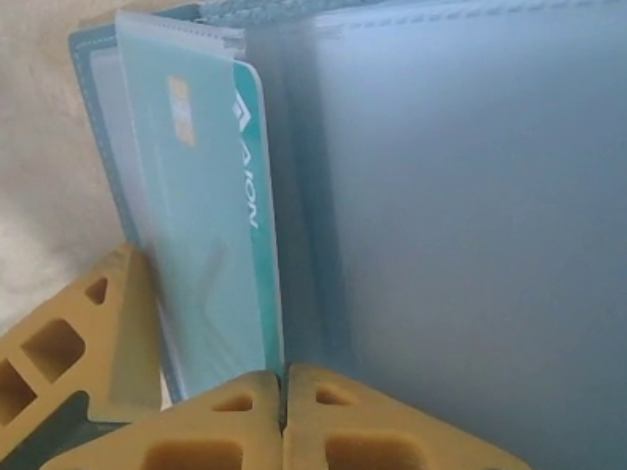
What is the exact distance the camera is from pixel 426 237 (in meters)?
0.084

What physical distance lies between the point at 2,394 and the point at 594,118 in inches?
4.63

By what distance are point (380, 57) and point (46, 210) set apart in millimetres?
159

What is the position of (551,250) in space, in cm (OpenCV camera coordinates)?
(2.6, 0.2, 7.1)

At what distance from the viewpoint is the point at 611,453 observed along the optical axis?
0.078 meters

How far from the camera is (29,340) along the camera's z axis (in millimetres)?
126

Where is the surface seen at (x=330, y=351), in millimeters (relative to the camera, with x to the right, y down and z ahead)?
(3, 19, 108)

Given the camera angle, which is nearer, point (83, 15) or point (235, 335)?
point (235, 335)

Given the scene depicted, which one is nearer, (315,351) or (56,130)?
(315,351)

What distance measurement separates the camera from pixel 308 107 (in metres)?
0.089

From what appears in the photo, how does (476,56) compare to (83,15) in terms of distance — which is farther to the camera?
(83,15)

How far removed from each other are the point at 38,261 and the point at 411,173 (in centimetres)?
19.1

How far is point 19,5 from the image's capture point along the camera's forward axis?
0.514 ft

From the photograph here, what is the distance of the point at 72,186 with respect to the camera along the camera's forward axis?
17.8 centimetres

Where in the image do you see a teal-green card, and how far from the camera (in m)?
[205,224], 0.107 m

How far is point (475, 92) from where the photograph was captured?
70 millimetres

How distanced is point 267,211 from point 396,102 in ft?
0.077

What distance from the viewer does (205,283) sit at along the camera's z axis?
11.6 cm
